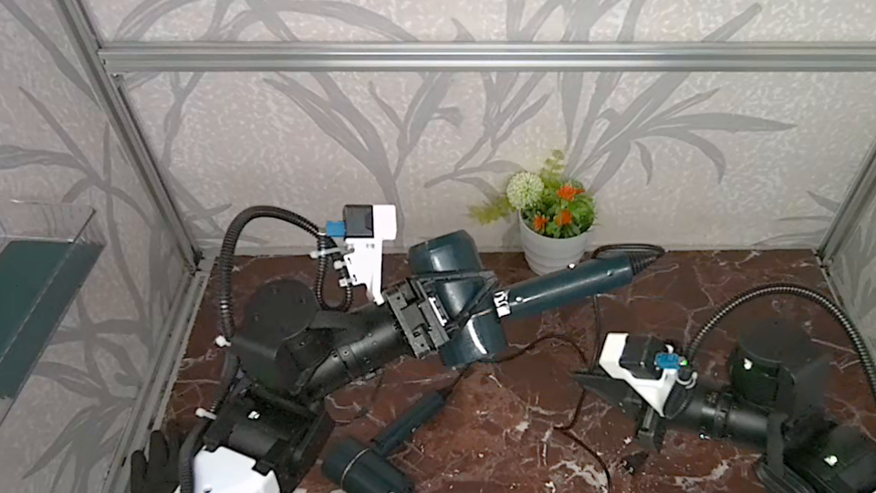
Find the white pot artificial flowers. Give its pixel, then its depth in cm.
(556, 215), 107.7 cm
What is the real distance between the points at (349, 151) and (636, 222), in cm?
52.9
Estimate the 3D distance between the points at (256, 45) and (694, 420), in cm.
78.7
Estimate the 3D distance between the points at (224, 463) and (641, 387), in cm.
34.6
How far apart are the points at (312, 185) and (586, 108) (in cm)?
47.9
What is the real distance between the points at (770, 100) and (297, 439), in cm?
89.5
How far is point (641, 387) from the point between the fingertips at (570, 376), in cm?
11.0
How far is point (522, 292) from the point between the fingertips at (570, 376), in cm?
11.2
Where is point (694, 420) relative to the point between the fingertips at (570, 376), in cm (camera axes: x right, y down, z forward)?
10.2, 3.2, -7.5
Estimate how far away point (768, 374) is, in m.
0.537
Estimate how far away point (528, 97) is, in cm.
103.7
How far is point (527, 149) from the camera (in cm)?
111.0
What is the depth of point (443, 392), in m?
1.028
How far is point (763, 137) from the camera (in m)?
1.101
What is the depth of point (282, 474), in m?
0.533
